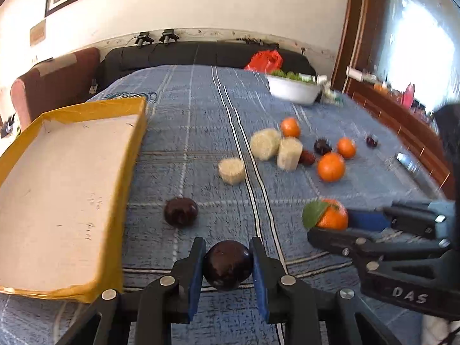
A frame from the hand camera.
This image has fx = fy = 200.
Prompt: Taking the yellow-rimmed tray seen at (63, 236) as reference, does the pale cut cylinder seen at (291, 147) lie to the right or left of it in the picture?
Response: right

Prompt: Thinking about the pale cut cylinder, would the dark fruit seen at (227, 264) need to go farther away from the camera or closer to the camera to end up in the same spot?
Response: farther

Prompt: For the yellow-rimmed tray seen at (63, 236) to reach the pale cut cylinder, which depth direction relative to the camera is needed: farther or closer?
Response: farther

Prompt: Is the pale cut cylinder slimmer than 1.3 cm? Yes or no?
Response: no

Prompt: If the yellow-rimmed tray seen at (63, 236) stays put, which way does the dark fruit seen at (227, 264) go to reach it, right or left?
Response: left

